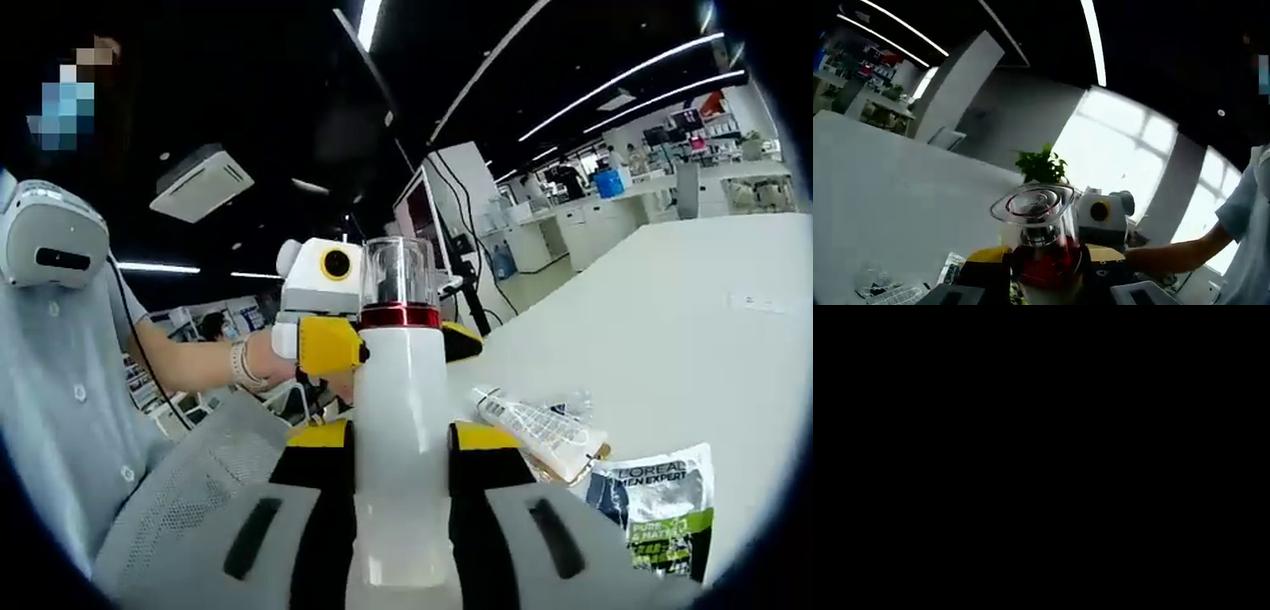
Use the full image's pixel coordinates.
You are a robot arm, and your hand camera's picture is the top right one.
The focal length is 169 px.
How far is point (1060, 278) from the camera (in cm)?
8.8
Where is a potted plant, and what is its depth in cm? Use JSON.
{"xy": [1043, 166], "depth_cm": 110.0}
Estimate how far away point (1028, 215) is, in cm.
8.7
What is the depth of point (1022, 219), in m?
0.085
